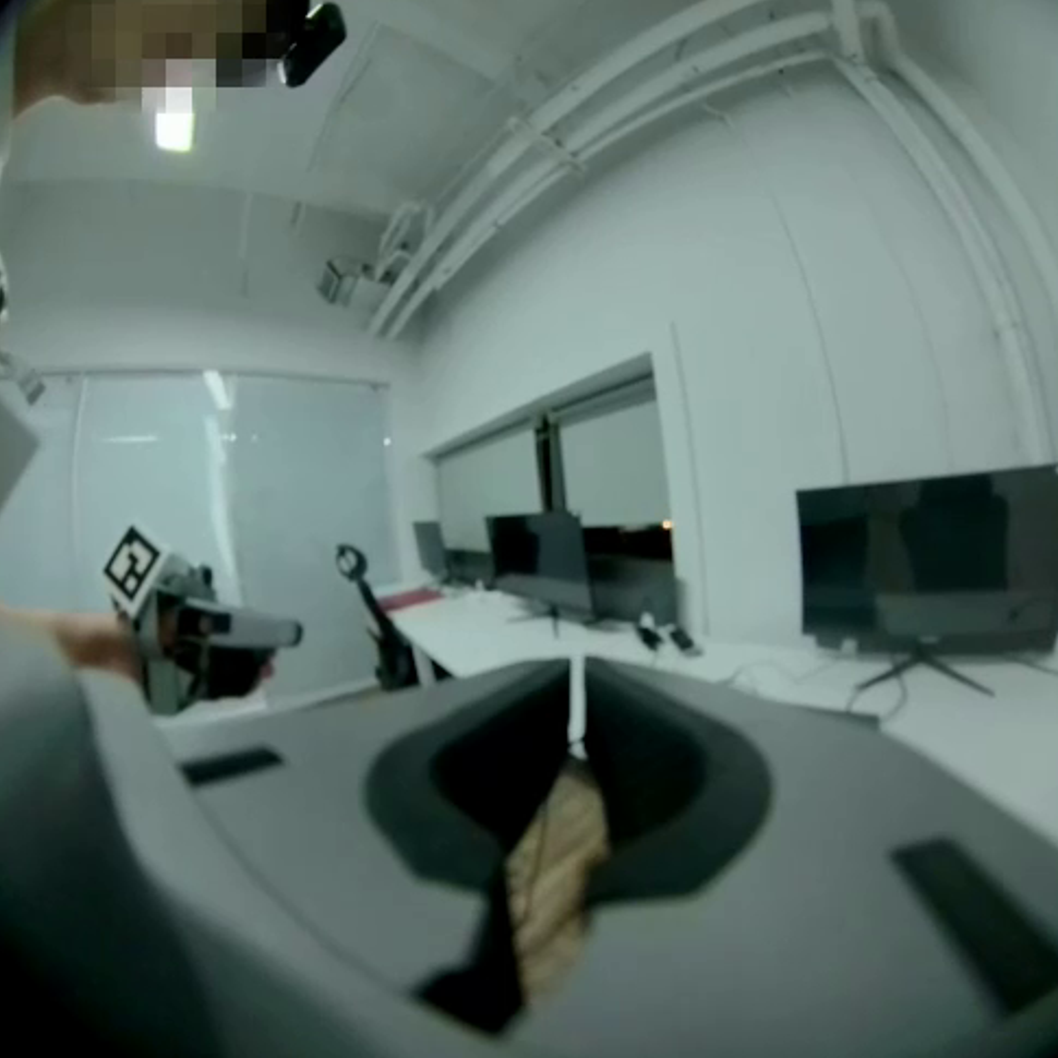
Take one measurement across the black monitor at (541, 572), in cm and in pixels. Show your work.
True size ≈ 35.9 cm
Opposite edges: (534, 515), (545, 606)
Size in the image = √((545 - 534)² + (606 - 515)²) = 92 px
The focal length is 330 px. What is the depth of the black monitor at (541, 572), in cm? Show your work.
Distance from the camera = focal length × true size / size in the image = 330 × 35.9 / 92 = 128.8 cm
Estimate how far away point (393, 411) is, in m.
2.440
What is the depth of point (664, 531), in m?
1.334
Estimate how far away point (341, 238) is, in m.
2.023
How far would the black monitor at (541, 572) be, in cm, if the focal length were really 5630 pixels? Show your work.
Distance from the camera = focal length × true size / size in the image = 5630 × 35.9 / 92 = 2196.9 cm
